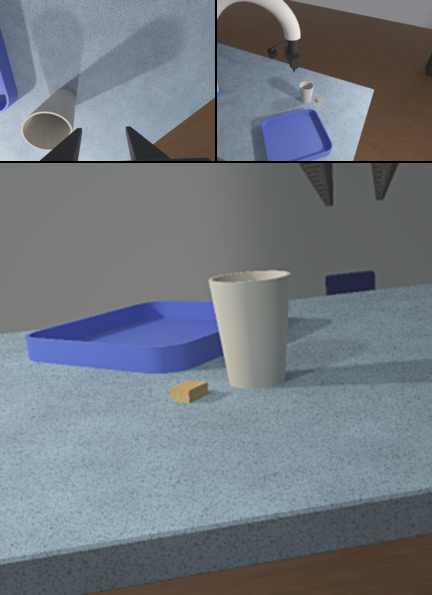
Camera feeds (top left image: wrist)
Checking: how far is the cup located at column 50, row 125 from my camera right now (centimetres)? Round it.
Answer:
24
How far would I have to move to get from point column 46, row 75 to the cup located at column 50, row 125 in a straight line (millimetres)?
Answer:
101
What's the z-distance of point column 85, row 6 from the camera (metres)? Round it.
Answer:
0.22
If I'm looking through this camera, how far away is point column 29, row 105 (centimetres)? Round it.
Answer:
28
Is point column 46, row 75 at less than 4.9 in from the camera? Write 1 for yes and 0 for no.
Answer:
0
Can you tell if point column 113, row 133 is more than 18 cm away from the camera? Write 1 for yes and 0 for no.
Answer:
1
